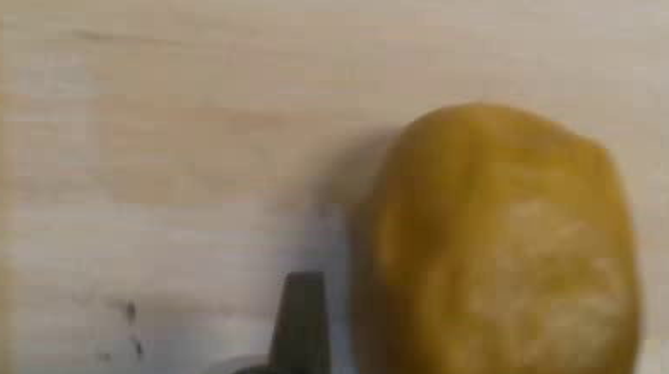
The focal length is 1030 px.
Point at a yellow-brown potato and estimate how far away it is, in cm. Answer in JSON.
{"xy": [493, 233], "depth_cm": 20.2}
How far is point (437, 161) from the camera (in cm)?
21.1
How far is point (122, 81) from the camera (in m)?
0.244
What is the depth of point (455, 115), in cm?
21.9
